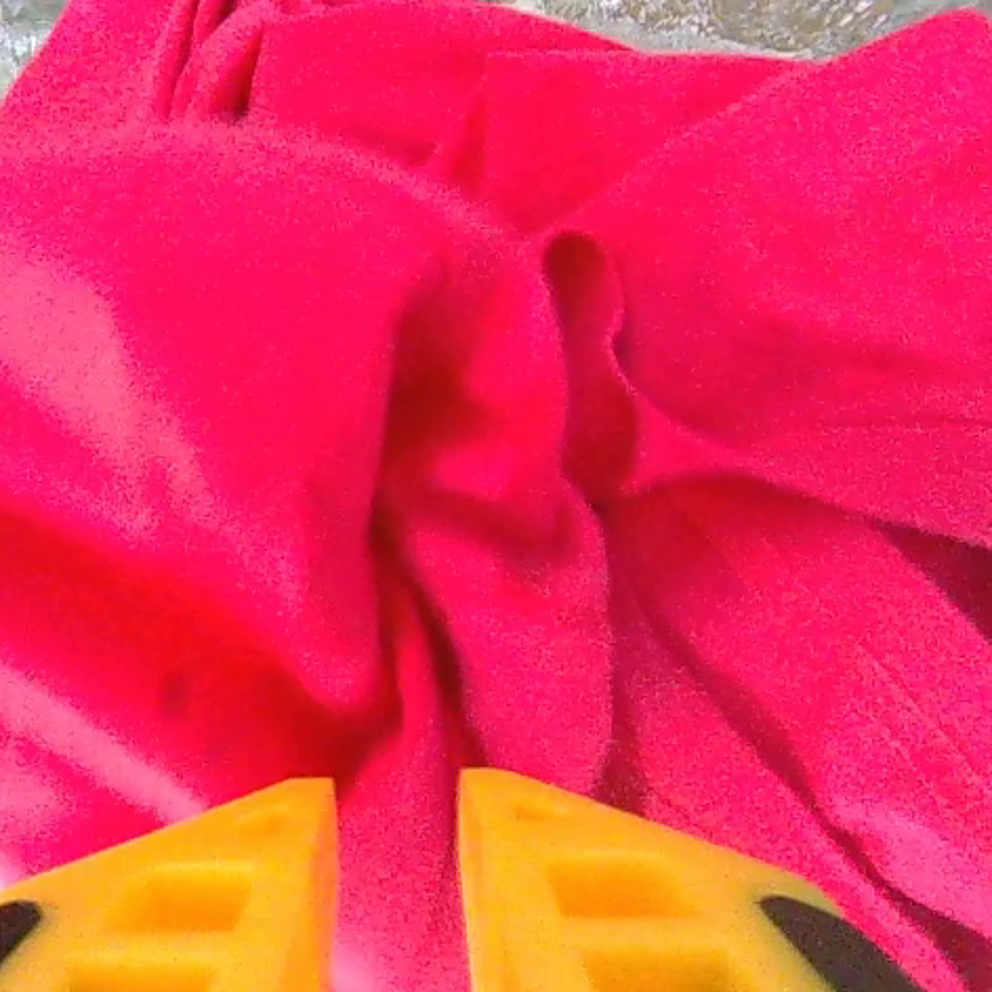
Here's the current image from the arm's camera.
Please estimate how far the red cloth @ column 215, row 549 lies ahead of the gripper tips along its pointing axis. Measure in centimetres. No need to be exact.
3
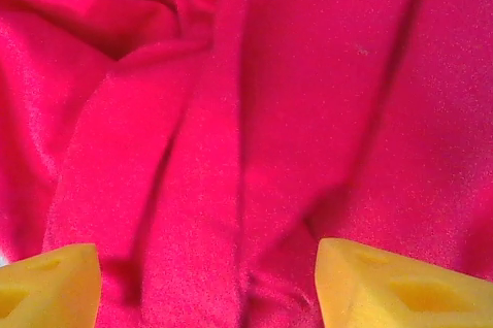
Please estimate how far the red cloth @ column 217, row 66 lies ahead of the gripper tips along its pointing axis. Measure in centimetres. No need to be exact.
7
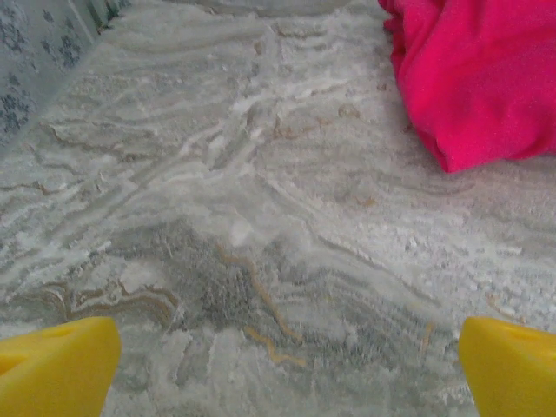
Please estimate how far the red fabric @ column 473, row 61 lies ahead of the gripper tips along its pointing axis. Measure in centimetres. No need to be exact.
13
